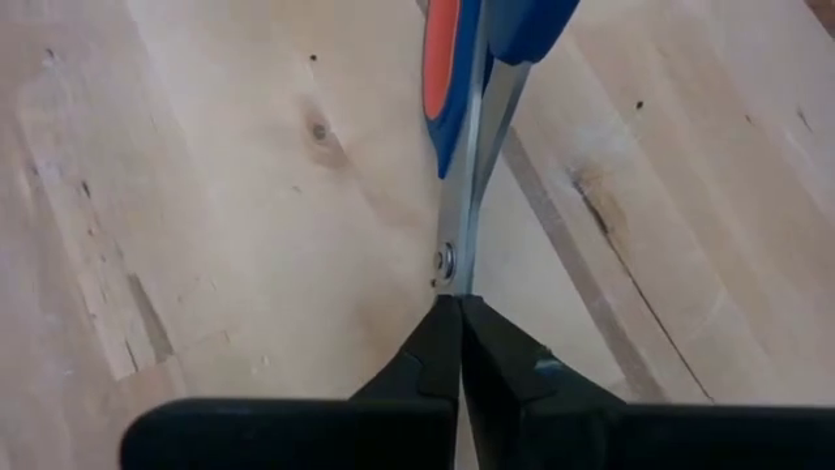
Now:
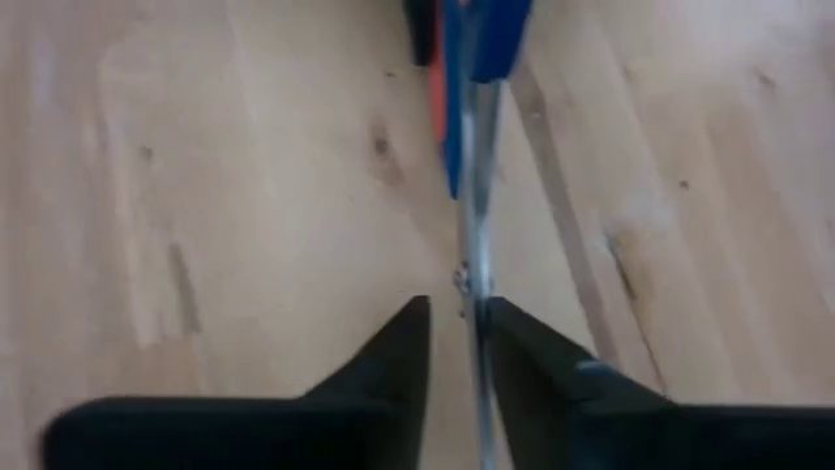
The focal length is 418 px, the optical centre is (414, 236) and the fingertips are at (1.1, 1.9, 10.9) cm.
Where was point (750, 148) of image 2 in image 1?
[703, 54]
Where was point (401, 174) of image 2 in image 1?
[344, 155]
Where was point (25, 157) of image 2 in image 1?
out of view
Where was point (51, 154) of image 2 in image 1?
out of view
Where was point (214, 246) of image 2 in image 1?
[170, 266]
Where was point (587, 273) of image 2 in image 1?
[555, 217]
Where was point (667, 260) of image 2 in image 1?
[635, 186]
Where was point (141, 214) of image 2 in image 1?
[90, 250]
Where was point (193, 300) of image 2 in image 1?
[160, 324]
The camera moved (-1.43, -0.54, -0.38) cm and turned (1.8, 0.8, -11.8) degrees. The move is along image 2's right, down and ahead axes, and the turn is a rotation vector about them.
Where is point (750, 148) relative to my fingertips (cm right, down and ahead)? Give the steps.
Same point in image 1: (703, 54)
Lens distortion: small
Corrected for the turn = (703, 54) rotated by (-1.8, -0.8, 11.8) degrees = (720, 132)
Parallax in x = 720 - 750 = -30 px
Pixels from centre = 720 - 414 = 306 px
Depth = (focal length * move right - pixels from centre * move ahead) / parallax = (418 * (-1.43) - 306 * (-0.38)) / (-30) = (-597.74 - (-116.28)) / (-30) = -481.46 / (-30) = 16.0 cm
Right of the camera ≈ 13.1 cm
Down from the camera ≈ -3.4 cm
Offset = (right, down, depth) - fingertips = (13.1, -3.4, 16.0) - (1.1, 1.9, 10.9) = (12.0, -5.3, 5.1) cm
Between the fingers? no
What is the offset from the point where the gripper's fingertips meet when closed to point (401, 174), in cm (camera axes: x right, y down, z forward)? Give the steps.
Same point in image 1: (344, 155)
Lens distortion: small
Corrected for the turn = (344, 155) rotated by (-1.8, -0.8, 11.8) degrees = (355, 155)
Parallax in x = 355 - 401 = -46 px
Pixels from centre = 355 - 414 = -59 px
Depth = (focal length * move right - pixels from centre * move ahead) / parallax = (418 * (-1.43) - (-59) * (-0.38)) / (-46) = (-597.74 - 22.42) / (-46) = -620.16 / (-46) = 13.5 cm
Right of the camera = (x - centre x) * depth / focal length = (401 - 414) * 13.5 / 418 = -0.4 cm
Down from the camera = (y - centre y) * depth / focal length = (174 - 236) * 13.5 / 418 = -2.0 cm
Offset = (right, down, depth) - fingertips = (-0.4, -2.0, 13.5) - (1.1, 1.9, 10.9) = (-1.5, -3.9, 2.6) cm
Between the fingers? no
